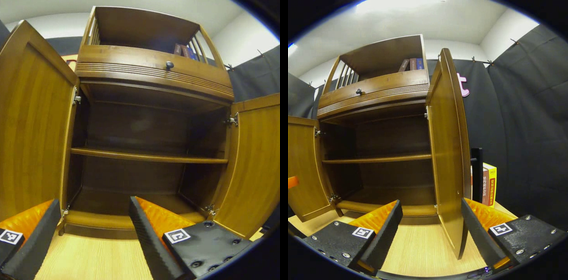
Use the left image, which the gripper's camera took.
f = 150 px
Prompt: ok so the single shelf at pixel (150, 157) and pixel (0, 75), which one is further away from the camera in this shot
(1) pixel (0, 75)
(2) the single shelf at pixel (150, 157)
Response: (2)

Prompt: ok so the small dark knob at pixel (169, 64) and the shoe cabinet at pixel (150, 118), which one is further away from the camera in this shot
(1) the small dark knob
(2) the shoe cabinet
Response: (2)

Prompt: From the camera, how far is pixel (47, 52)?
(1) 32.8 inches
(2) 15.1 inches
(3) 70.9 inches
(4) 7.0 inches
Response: (4)

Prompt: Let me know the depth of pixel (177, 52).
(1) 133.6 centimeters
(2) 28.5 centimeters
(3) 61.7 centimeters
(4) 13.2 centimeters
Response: (3)

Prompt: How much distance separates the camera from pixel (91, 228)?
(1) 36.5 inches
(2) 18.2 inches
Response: (2)

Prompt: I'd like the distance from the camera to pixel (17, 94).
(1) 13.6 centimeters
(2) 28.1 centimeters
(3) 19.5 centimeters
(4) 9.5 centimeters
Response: (1)

